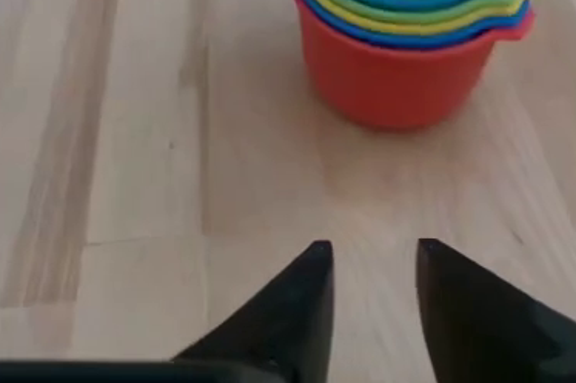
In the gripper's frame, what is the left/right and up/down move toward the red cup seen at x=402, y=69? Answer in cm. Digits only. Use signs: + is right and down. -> (1.6, -2.9)
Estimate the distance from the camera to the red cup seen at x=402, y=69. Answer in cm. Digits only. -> 17.2
